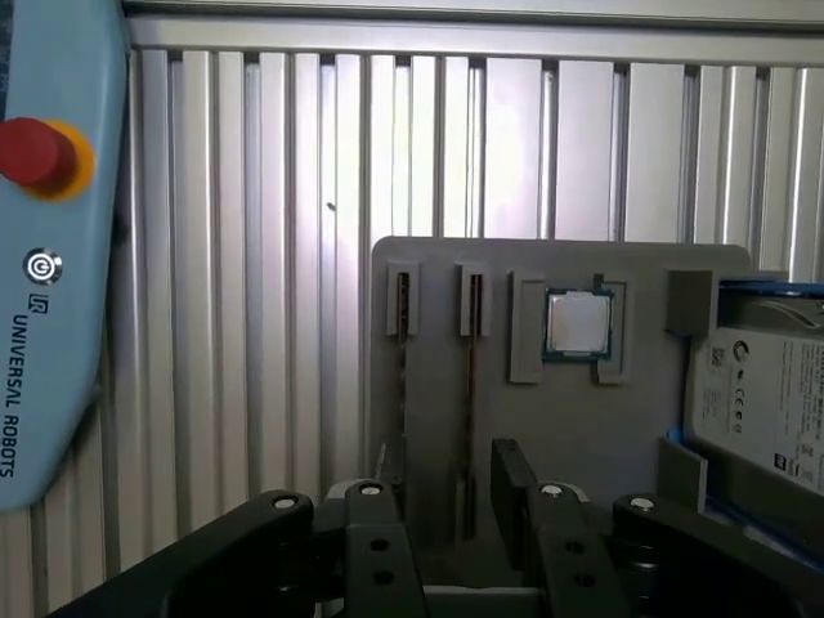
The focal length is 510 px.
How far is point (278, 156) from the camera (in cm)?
26.9
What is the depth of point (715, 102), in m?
0.276
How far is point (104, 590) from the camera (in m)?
0.077
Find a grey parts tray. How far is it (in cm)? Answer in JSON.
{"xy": [587, 421], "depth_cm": 27.9}
